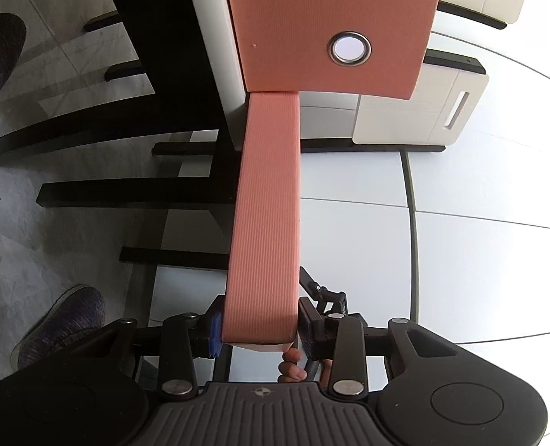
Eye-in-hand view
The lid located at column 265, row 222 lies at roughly 5.7 inches from the camera.
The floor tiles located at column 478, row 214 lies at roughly 27.7 inches from the camera.
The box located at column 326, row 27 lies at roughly 5.3 inches from the camera.
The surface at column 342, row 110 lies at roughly 34.3 inches from the camera.
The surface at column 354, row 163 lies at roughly 30.6 inches from the camera.
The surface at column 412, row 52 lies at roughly 5.5 inches from the camera.
